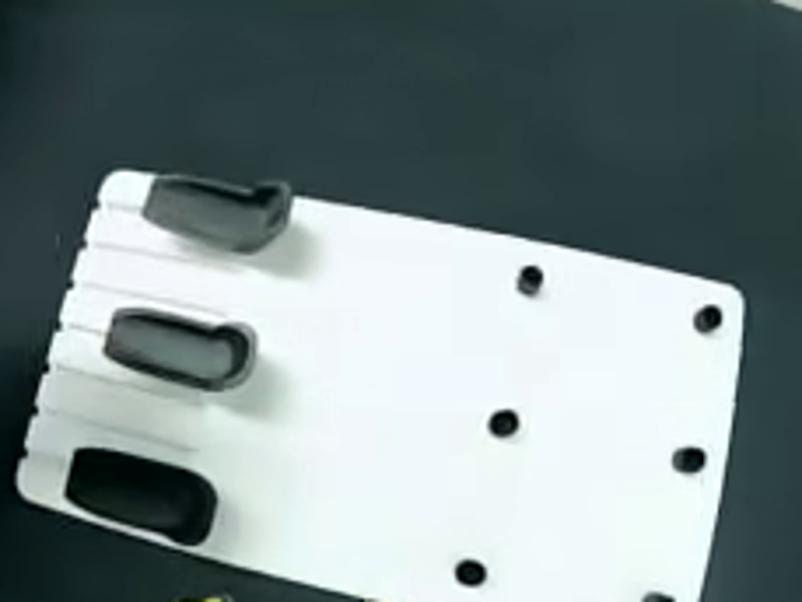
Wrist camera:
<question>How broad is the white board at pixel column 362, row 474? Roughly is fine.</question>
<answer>16 cm.</answer>
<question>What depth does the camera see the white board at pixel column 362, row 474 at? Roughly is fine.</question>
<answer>29 cm.</answer>
